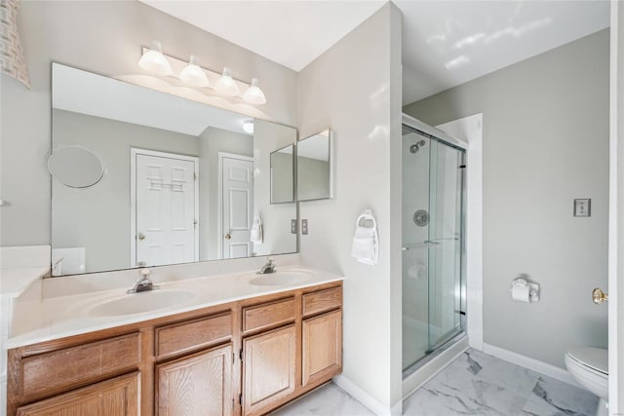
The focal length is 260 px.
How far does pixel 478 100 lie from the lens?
2418 mm

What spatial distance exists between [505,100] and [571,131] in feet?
1.81

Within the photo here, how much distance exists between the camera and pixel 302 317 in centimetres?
163

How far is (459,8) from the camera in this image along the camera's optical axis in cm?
161

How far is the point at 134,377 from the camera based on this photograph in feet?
3.56

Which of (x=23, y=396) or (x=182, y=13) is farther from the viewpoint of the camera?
(x=182, y=13)

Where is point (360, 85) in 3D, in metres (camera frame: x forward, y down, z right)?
(1.76, -0.84, 0.33)

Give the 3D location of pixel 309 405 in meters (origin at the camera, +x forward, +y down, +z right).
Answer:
(1.65, 1.27, -0.02)

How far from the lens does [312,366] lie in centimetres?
168

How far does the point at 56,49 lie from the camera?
1.34m

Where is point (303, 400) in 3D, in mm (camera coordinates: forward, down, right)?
(1698, 1270, -55)

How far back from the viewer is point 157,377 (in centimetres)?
113

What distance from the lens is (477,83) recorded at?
2422 mm

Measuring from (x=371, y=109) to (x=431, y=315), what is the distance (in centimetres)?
184

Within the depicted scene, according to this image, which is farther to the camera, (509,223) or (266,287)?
(509,223)

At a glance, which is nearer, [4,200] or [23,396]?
[23,396]

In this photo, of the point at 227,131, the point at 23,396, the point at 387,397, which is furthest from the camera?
the point at 227,131

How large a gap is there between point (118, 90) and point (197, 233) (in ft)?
3.17

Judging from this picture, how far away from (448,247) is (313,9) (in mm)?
2256

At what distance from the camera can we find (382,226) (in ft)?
5.26

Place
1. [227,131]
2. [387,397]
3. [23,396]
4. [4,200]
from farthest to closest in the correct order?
1. [227,131]
2. [387,397]
3. [4,200]
4. [23,396]

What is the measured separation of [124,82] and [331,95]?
53.0 inches

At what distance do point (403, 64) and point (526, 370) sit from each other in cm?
270
